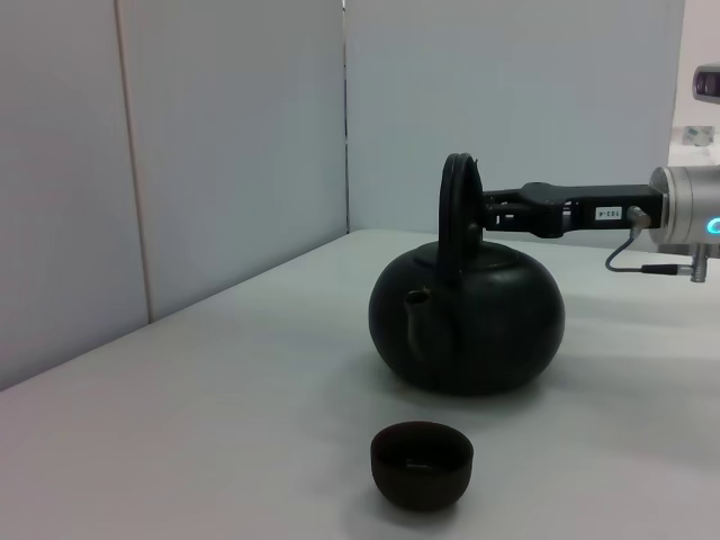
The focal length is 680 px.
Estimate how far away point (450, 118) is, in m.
0.86
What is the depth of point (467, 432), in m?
0.41
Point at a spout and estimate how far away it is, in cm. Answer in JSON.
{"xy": [431, 336], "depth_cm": 39.9}
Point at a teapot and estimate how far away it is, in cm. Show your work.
Position in the image: (468, 312)
Edge pixels: (374, 345), (516, 251)
Size in the image = √((516 − 374)² + (345 − 251)²) = 170 px
Physical size ≈ 11.5 cm
Distance from the camera = focal length × physical size ÷ size in the image = 680 × 11.5 ÷ 170 = 46.0 cm
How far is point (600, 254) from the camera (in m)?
0.79
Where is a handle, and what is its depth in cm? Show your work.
Position in the image: (461, 191)
Edge pixels: (458, 281), (464, 154)
Size in the image = √((464 − 458)² + (281 − 154)²) = 127 px
Physical size ≈ 8.4 cm
Distance from the camera = focal length × physical size ÷ size in the image = 680 × 8.4 ÷ 127 = 45.0 cm
